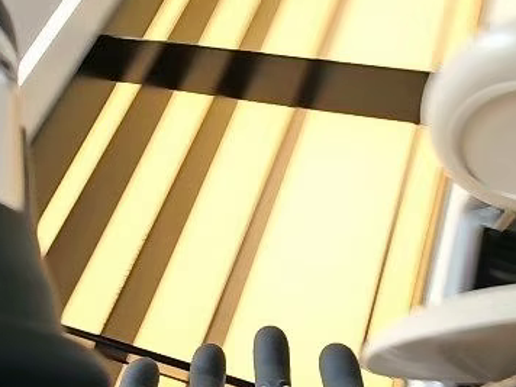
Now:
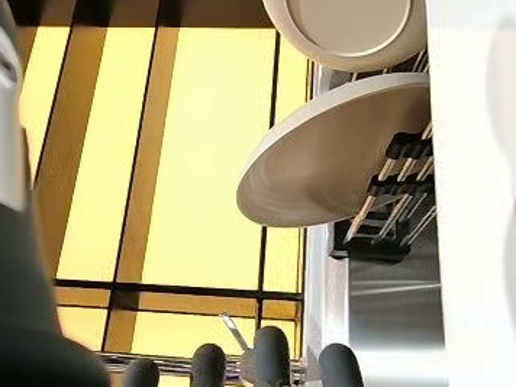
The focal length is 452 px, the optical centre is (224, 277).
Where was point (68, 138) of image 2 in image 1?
[180, 200]
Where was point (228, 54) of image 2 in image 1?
[355, 144]
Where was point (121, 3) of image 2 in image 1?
[258, 80]
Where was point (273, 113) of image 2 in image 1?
[396, 218]
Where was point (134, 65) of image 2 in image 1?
[257, 140]
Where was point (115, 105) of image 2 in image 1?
[231, 175]
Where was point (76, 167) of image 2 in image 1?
[180, 229]
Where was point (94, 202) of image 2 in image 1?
[190, 267]
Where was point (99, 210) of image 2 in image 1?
[192, 277]
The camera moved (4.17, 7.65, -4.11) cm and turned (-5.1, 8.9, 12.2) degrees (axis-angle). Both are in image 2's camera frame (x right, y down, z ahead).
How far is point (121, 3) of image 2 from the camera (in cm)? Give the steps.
Same point in image 1: (258, 80)
Lens distortion: too large to triangulate
Depth by eye ≈ 93.4 cm
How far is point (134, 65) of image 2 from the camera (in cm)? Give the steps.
Same point in image 1: (257, 140)
Lens distortion: too large to triangulate
Depth by eye ≈ 93.2 cm
